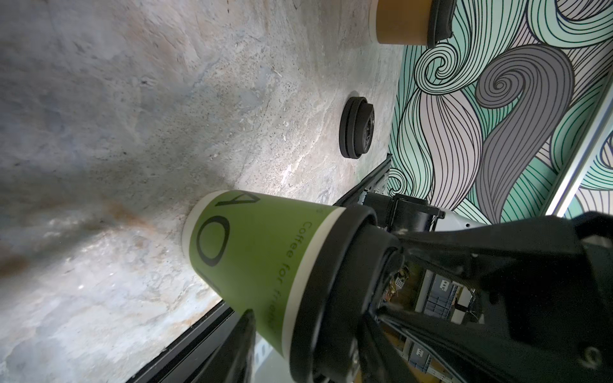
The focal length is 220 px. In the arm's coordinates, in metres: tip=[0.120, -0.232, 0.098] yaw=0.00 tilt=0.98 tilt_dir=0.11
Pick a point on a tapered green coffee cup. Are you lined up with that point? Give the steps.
Tapered green coffee cup: at (252, 252)
Where the gripper would land if it went straight down: (242, 286)
Offset right in the picture ≈ 0.003 m
Offset up in the picture ≈ 0.020 m
Picture right, in the arm's axes = (cos(yaw), sin(yaw)) = (cos(0.00), sin(0.00)) = (1.000, 0.000)
Picture up, in the arm's axes = (-sin(yaw), cos(yaw)) = (0.000, 1.000)
Move = offset right × picture right + offset up × picture up = 0.003 × (1.000, 0.000) + 0.020 × (0.000, 1.000) = (0.003, 0.020) m
Target = tip + move = (0.120, -0.232) + (0.003, 0.020) = (0.123, -0.212) m
Distance to move = √(0.003² + 0.020²) = 0.02022 m
Lined up (within 0.02 m)? 0.02022 ≥ 0.02, so no
